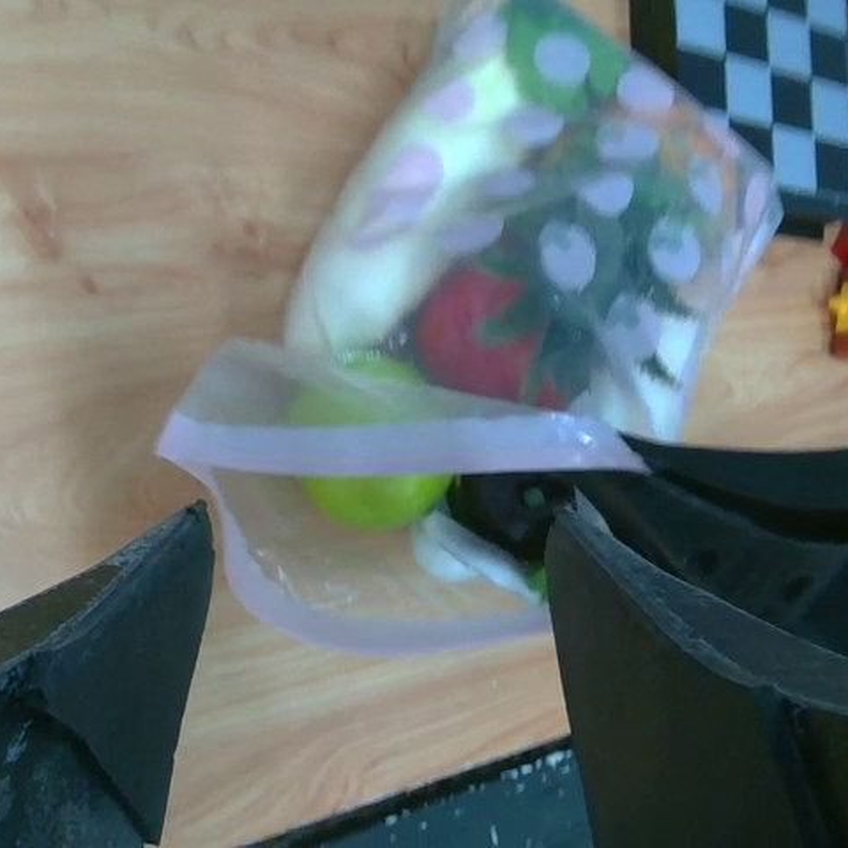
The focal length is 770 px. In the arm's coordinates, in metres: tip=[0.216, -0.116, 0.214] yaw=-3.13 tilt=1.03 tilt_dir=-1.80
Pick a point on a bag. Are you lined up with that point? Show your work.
Bag: pixel (546, 230)
Going straight down, the gripper lands at: (206, 507)
Gap right in the picture ≈ 0.112 m
Gap up in the picture ≈ 0.112 m
Picture right, in the arm's axes = (cos(yaw), sin(yaw)) = (cos(-3.13), sin(-3.13)) = (-1.000, -0.012)
Picture up, in the arm's axes = (-sin(yaw), cos(yaw)) = (0.012, -1.000)
Move = gap right × picture right + gap up × picture up = 0.112 × (-1.000, -0.012) + 0.112 × (0.012, -1.000) = (-0.111, -0.113) m
Goal = tip + move = (0.216, -0.116) + (-0.111, -0.113) = (0.105, -0.229) m
Length of the move = √((-0.111)² + (-0.113)²) = 0.158 m
Lined up (within 0.02 m)? 0.158 ≥ 0.02, so no
